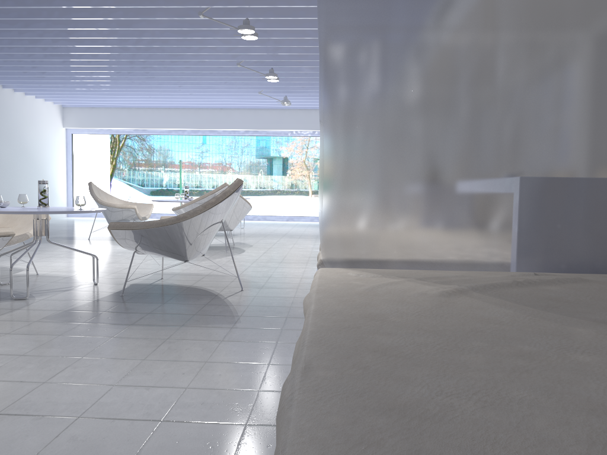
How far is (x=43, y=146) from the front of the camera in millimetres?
10939

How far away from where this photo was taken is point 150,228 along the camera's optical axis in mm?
3151

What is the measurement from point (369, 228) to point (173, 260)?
3280mm

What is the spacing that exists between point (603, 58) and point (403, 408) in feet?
6.08

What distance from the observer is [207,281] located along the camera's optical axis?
3.88 metres

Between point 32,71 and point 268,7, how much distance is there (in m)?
5.01

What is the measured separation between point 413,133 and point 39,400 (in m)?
1.59

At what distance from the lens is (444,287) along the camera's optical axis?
1466mm

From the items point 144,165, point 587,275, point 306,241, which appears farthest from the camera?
point 144,165

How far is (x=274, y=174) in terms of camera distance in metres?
13.3

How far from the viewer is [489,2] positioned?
6.49ft

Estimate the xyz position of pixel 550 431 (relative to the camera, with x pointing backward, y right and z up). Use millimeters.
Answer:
(-600, 282, -233)

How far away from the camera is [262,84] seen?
8.93 m

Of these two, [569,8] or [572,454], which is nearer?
[572,454]

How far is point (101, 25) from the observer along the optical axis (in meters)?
5.87

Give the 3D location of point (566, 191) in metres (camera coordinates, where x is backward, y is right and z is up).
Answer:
(-2.01, 1.01, 0.14)

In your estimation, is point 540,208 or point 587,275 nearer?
point 587,275

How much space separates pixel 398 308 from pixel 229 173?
40.6 ft

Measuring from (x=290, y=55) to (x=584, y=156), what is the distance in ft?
18.7

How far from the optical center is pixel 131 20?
5850 mm

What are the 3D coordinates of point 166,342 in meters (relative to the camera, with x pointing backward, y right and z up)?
(-2.32, -0.61, -0.51)

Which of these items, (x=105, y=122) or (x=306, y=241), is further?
(x=105, y=122)

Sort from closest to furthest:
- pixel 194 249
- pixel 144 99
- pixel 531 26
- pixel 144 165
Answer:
pixel 531 26, pixel 194 249, pixel 144 99, pixel 144 165
